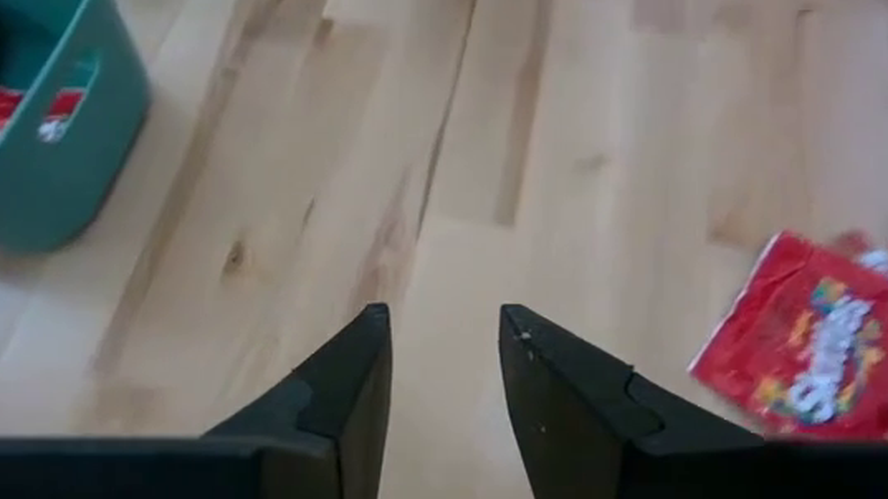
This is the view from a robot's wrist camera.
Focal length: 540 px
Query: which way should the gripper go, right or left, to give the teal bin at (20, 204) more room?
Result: right
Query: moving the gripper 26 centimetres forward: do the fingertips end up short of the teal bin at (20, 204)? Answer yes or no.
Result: no
